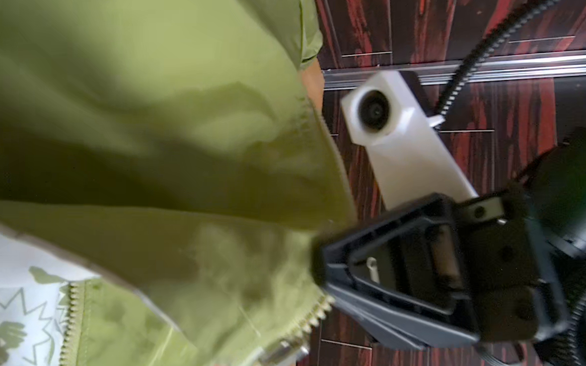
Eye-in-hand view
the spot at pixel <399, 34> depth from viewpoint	72 cm
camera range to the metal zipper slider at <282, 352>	12 cm
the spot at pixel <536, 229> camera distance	15 cm
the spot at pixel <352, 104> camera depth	20 cm
